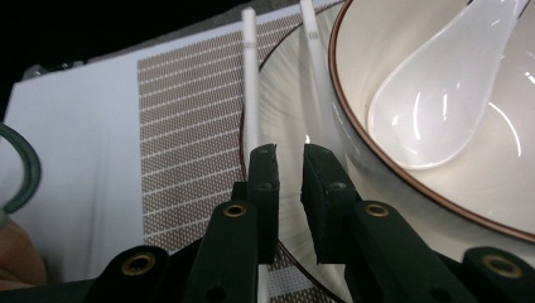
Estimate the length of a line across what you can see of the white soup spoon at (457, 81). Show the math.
True size ~ 3.7 cm
Opposite edges: (421, 46), (484, 108)
Size in pixels = sqrt((484 - 421)**2 + (108 - 46)**2) = 88 px
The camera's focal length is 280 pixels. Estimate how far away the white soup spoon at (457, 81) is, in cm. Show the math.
Distance from the camera = focal length * true size / size in pixels = 280 * 3.7 / 88 = 11.8 cm
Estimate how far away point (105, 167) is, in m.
0.180
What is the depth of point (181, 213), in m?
0.156
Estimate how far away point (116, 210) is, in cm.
16.5
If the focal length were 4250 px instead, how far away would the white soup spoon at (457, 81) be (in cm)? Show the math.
Distance from the camera = focal length * true size / size in pixels = 4250 * 3.7 / 88 = 178.7 cm
